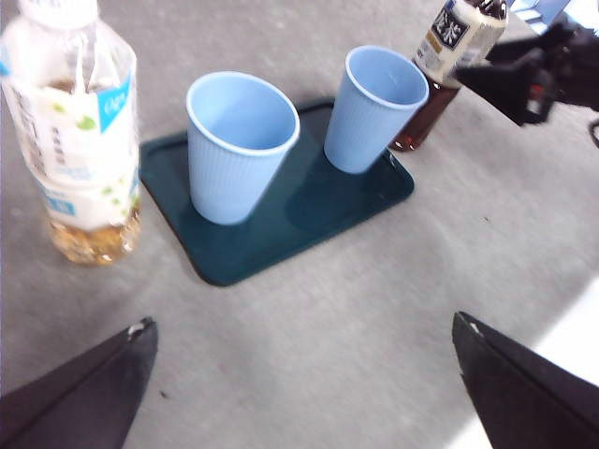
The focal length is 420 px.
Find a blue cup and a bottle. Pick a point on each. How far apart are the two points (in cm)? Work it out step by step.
Blue cup: at (384, 89), depth: about 44.4 cm
Bottle: at (67, 65), depth: about 20.1 cm
Gap across the image: about 20.4 cm
Depth gap = 44.4 - 20.1 = 24.3 cm
Distance = sqrt(gap across the image^2 + depth gap^2) = sqrt(20.4^2 + 24.3^2) = 31.7 cm
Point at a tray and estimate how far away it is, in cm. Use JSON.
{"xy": [313, 201], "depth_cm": 43.1}
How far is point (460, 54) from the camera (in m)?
0.416
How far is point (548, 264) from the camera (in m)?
0.495
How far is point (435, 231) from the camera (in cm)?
46.8
